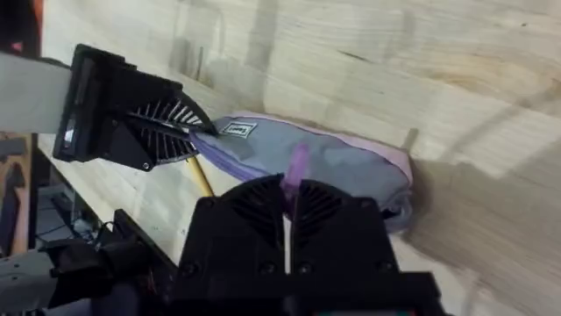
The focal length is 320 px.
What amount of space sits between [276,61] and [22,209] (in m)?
1.637

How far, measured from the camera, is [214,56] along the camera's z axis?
41.0 cm

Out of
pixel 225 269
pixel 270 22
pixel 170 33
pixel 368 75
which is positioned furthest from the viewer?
pixel 170 33

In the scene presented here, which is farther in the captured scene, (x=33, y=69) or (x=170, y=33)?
(x=170, y=33)

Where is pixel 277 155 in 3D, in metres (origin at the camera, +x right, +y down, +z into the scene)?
(-0.005, 0.002, 0.242)

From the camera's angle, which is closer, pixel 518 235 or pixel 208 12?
pixel 518 235

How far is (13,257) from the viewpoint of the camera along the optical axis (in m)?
0.414

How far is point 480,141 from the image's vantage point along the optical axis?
243mm

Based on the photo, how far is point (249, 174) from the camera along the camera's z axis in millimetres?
238

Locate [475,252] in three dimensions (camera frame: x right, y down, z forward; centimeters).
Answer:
(15.0, 7.8, 25.2)

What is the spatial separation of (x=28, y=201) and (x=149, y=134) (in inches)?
59.12

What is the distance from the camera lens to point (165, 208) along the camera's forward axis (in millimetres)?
512

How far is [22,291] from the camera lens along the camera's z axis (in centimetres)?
38.6

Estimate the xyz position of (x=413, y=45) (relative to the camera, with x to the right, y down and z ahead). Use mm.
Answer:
(107, -90, 265)

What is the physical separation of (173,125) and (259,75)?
11.6cm

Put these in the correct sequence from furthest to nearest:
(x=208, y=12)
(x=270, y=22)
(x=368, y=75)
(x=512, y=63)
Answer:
(x=208, y=12)
(x=270, y=22)
(x=368, y=75)
(x=512, y=63)

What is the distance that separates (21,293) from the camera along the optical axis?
0.385 meters

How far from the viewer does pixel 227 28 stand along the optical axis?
0.392 m

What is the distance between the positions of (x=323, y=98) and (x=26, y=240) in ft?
5.585

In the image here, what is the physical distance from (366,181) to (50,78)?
25.7cm

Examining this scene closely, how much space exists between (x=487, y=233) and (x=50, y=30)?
0.910 m

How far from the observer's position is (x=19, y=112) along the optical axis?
246 mm

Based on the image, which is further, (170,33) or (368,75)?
(170,33)
